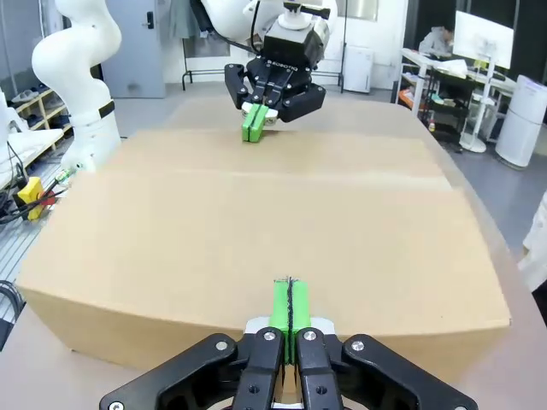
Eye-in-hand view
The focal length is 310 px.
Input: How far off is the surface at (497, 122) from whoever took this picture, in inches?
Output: 104.8 in
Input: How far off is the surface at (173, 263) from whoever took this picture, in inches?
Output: 7.3 in
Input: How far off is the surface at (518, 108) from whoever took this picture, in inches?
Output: 79.9 in
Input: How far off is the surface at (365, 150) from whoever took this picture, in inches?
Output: 11.8 in
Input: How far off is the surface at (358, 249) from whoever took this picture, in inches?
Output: 7.5 in
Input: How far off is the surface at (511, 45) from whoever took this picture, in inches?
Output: 75.0 in
